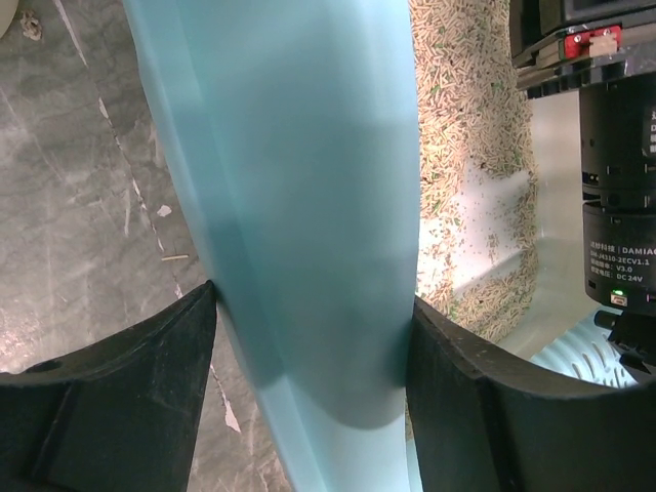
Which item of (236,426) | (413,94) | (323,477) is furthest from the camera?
(236,426)

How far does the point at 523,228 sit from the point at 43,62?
1.172 ft

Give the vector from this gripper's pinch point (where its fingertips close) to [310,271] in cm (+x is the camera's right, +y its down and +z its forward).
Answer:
(0.1, -1.1, -3.8)

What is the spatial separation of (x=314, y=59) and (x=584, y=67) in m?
0.126

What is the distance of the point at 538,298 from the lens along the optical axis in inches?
14.90

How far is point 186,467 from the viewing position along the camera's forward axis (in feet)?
0.364

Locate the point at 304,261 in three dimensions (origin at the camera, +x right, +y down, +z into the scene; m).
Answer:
(-0.006, 0.004, 0.111)

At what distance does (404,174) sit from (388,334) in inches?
1.89

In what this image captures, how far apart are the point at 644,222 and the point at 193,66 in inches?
7.49

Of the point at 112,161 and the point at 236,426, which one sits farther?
the point at 236,426

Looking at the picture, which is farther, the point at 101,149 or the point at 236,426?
the point at 236,426

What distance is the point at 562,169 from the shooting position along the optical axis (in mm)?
340

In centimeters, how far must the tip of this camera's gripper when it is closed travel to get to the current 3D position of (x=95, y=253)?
12.4

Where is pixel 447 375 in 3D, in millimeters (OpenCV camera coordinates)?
(26, 27, 86)

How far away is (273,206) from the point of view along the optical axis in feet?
0.358

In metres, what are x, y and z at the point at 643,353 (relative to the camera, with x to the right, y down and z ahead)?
(0.163, 0.054, 0.204)

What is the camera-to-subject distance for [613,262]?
0.612 ft

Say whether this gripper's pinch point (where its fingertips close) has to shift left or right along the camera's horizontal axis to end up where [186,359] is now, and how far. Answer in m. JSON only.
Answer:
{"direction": "left", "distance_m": 0.033}

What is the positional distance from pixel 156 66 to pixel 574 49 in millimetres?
152

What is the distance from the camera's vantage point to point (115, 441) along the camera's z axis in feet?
0.242

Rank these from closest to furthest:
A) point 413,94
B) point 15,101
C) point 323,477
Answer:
point 413,94, point 323,477, point 15,101

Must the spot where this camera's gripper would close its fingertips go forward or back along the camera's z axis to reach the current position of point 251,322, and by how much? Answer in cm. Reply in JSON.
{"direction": "back", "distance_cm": 1.9}

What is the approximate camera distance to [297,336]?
123 mm

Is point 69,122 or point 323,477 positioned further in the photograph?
point 69,122

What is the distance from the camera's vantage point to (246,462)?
269 millimetres

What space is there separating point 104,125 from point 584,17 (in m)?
0.212

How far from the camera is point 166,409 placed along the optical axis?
97 mm
